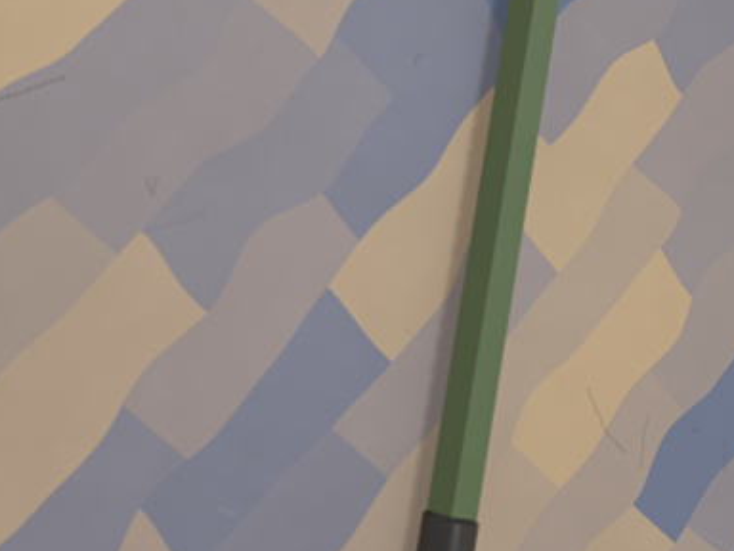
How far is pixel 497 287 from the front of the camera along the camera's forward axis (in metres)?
0.14

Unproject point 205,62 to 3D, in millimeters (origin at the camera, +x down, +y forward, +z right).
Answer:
(-36, 135, -27)

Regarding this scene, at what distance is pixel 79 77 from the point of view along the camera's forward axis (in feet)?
0.41

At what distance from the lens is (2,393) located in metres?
0.12

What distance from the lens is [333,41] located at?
0.14 meters

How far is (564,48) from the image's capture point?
164mm

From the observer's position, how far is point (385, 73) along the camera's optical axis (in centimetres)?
14.8

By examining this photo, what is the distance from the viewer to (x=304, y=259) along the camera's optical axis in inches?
5.53

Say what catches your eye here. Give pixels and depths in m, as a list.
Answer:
- pencil [496,243]: 0.145 m

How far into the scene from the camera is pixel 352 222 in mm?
144

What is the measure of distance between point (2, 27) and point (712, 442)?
157mm

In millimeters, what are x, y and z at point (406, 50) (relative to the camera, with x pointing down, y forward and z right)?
(-41, 150, 7)
